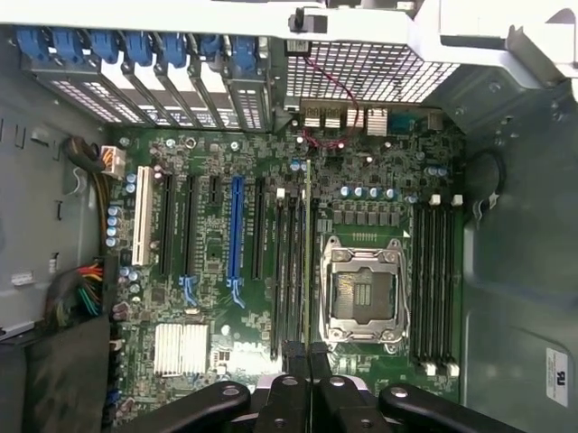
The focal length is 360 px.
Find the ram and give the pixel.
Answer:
(307, 253)

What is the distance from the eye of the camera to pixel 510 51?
19.3 cm

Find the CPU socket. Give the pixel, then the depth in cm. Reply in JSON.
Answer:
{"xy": [361, 293], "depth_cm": 31.4}

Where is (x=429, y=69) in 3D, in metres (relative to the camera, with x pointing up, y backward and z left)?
(0.097, -0.226, -0.091)

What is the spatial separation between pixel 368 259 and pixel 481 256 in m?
0.09

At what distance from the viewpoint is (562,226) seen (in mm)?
200

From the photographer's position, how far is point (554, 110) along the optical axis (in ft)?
0.67

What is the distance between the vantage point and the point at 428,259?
31.7 cm

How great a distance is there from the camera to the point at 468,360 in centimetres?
30.7

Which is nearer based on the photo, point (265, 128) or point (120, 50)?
point (120, 50)

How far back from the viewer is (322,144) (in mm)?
320

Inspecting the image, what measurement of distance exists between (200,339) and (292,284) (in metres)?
0.09

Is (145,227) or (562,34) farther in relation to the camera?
(145,227)

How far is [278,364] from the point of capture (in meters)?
0.31

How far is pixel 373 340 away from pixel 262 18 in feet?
0.86

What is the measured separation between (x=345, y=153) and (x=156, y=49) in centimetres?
17.7

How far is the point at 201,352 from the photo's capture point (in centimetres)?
30.5

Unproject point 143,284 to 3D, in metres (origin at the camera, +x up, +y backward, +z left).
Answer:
(-0.057, -0.313, 0.128)

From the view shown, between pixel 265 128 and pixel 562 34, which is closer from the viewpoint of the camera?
pixel 562 34
